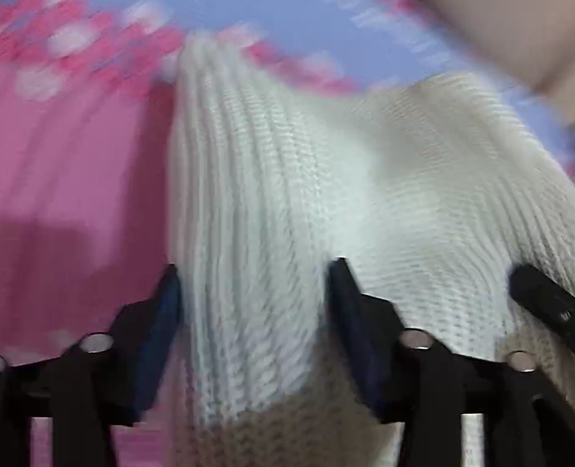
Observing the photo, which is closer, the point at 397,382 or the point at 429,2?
the point at 397,382

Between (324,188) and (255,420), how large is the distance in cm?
8.1

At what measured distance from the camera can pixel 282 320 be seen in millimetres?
104

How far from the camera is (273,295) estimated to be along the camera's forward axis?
10.7 cm

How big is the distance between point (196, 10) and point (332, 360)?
0.964 feet

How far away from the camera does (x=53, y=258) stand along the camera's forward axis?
166mm

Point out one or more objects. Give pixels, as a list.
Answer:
- white knit garment [351, 203]

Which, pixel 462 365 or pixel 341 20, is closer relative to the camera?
pixel 462 365

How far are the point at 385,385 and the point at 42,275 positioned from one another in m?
0.167

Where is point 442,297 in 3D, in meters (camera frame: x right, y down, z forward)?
(0.057, 0.025, 0.130)

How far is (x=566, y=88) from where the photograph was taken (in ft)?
1.882

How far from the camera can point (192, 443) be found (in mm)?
93

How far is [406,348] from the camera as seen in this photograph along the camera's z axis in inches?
3.07

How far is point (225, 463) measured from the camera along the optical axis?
8.9cm

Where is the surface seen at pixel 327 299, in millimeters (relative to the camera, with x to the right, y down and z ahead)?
(12, 20, 110)

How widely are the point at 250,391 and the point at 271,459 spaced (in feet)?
0.069

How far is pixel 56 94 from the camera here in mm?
192

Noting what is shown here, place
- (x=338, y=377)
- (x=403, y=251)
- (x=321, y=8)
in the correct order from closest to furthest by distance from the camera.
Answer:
(x=338, y=377)
(x=403, y=251)
(x=321, y=8)
